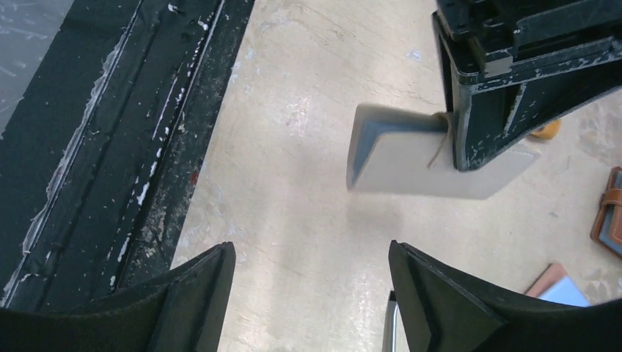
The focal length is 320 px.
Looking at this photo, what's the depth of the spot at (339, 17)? It's roughly 341 mm from the lens.
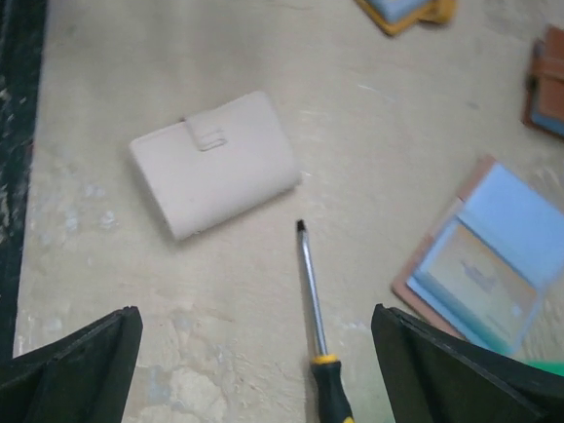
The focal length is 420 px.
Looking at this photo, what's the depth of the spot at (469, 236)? It's roughly 345 mm from the lens.
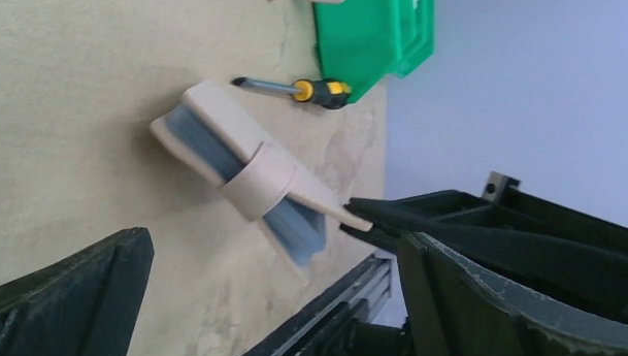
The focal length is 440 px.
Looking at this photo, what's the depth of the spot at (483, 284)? It's roughly 97 mm from the lens.
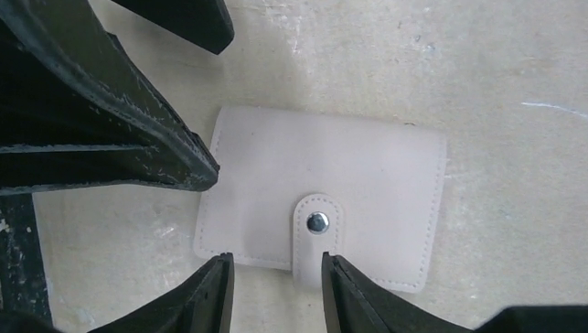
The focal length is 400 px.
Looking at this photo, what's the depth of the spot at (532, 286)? It's roughly 198 mm from the lens.
